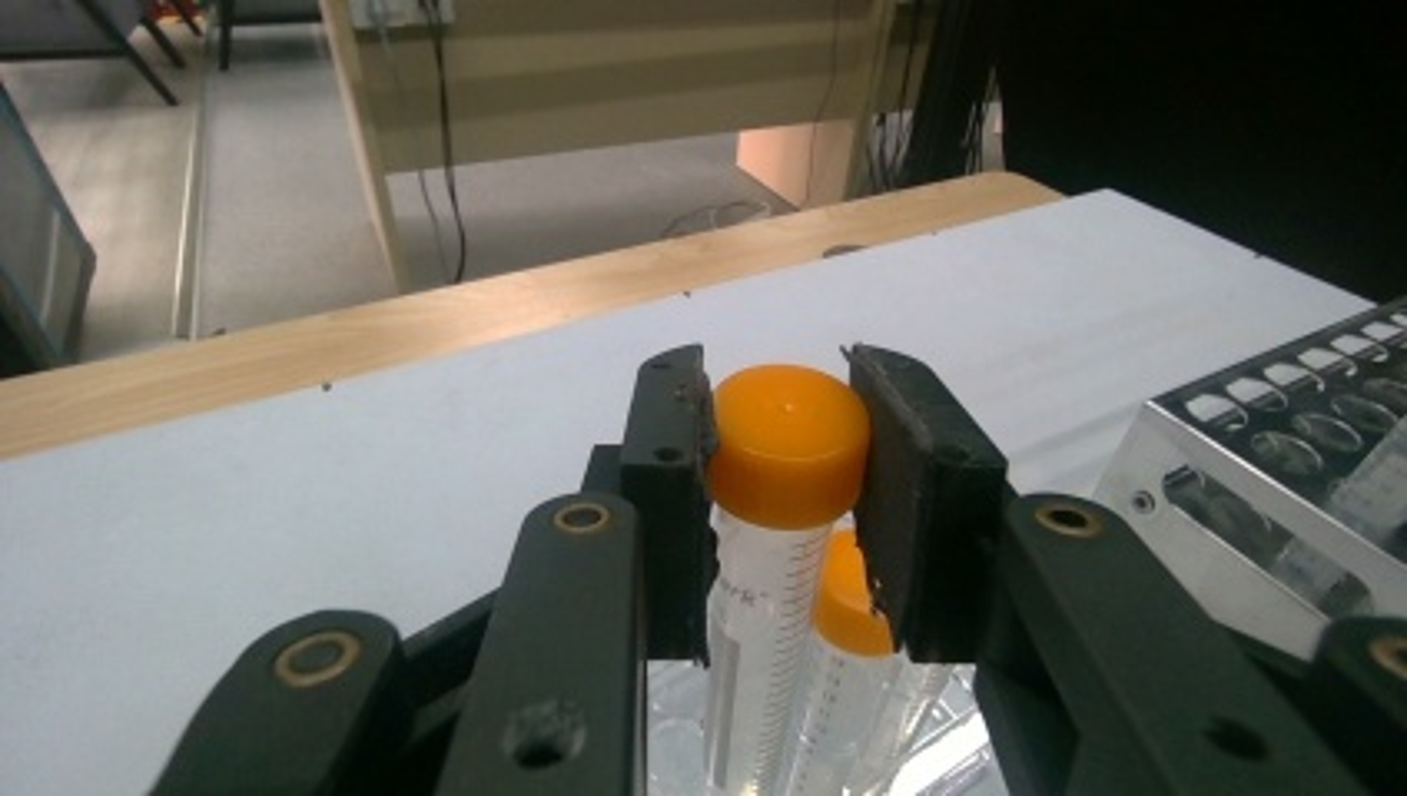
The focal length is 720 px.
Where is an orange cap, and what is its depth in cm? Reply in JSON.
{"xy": [794, 419], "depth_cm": 9.7}
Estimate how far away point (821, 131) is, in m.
1.846
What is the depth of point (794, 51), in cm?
159.6
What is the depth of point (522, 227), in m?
1.974
